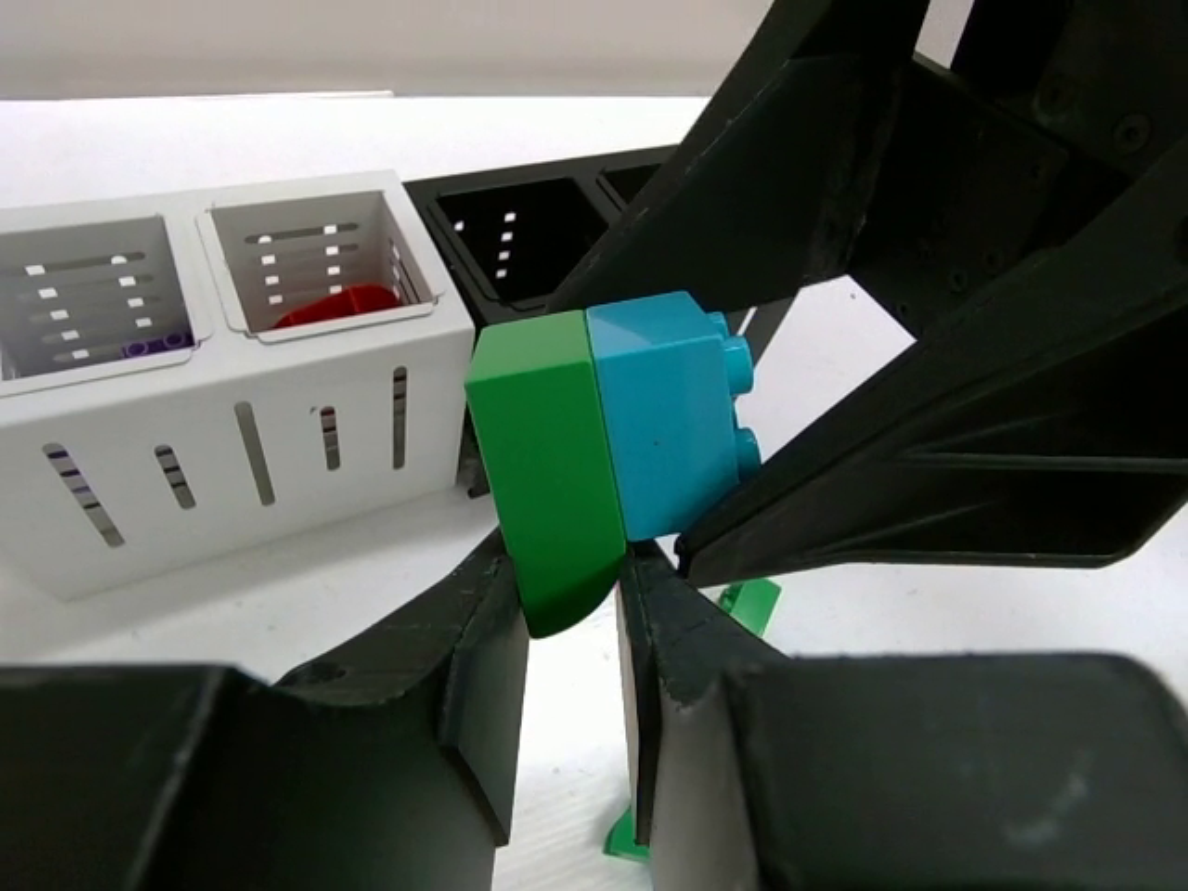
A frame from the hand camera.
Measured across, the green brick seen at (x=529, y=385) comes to 0.019 metres.
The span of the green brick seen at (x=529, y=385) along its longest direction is 0.053 metres.
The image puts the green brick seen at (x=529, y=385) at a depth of 0.107 metres.
